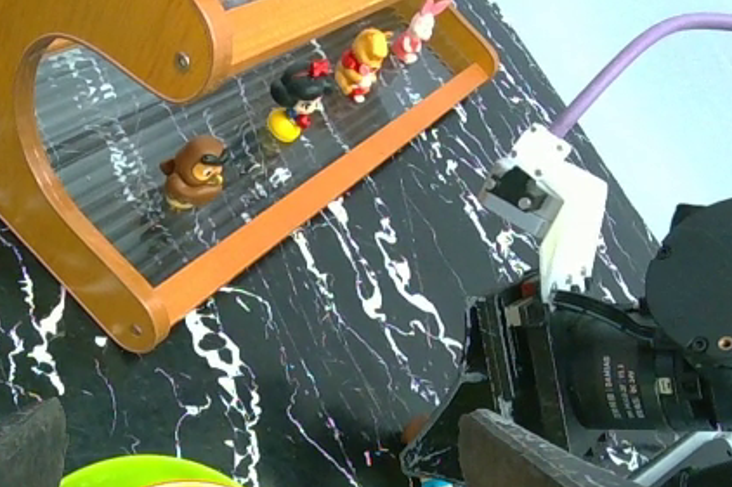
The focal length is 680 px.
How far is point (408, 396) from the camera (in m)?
0.43
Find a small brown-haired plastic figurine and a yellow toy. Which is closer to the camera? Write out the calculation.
Small brown-haired plastic figurine: at (193, 172), depth ~ 34.5 cm
Yellow toy: at (354, 77), depth ~ 49.5 cm
Compare the depths: 34.5 < 49.5
Closer to the camera: small brown-haired plastic figurine
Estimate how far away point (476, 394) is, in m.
0.33
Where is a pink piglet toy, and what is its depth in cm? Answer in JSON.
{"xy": [408, 44], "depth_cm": 56.1}
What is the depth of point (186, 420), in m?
0.34
